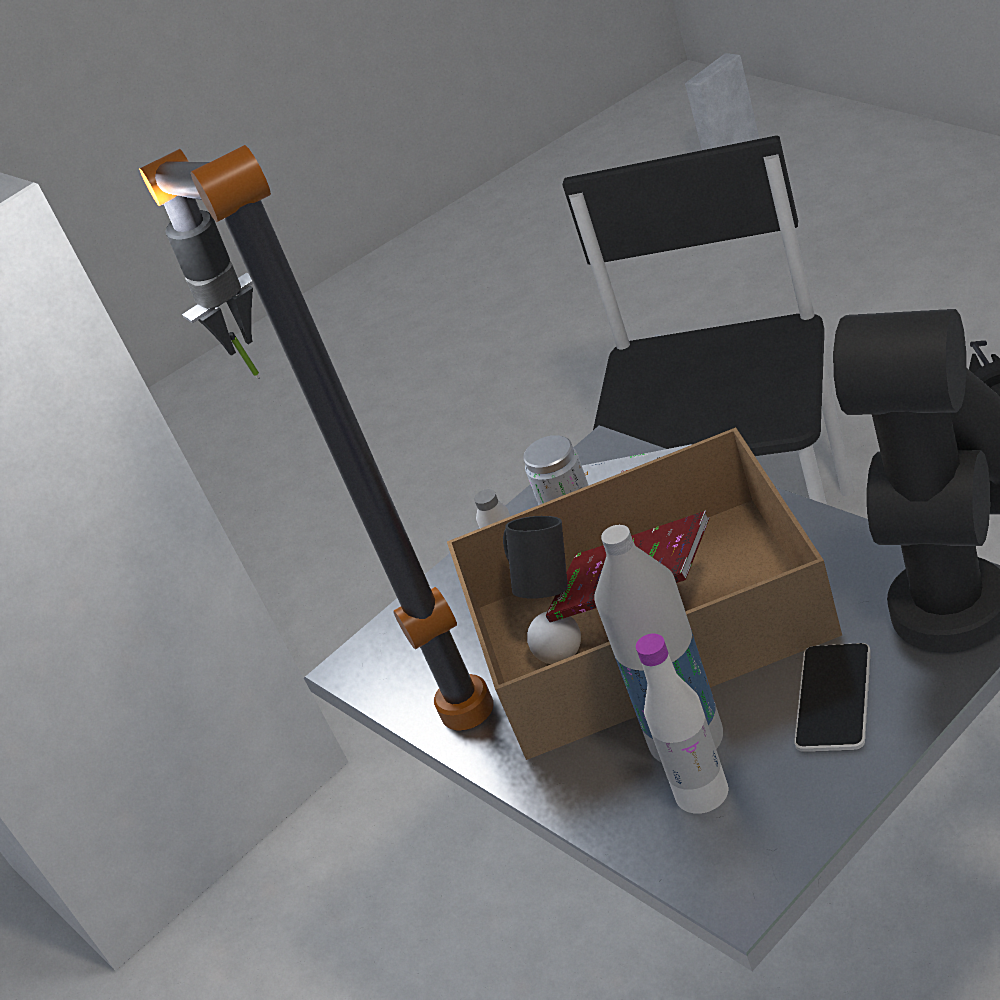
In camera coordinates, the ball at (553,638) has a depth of 1.93 meters.
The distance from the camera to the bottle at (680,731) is 1.64 meters.
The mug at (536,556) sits 1.92 meters from the camera.
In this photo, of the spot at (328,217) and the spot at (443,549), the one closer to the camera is the spot at (443,549).
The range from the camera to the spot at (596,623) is 2.01 meters.
